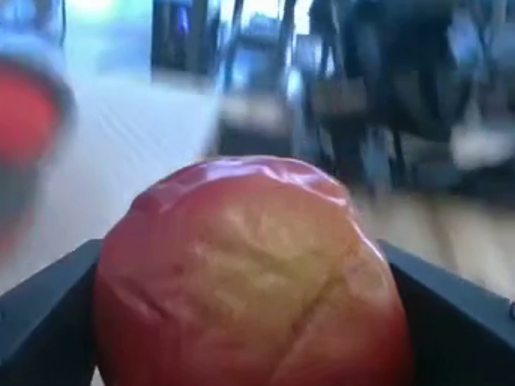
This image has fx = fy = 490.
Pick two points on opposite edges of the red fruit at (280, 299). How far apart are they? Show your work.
Real span ≈ 5.2 cm
Edges: (95, 301), (398, 298)
Span in pixels = √((398 − 95)² + (301 − 298)²) = 303 px
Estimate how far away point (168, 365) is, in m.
0.07
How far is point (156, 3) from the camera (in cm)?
239.2
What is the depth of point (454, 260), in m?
0.51
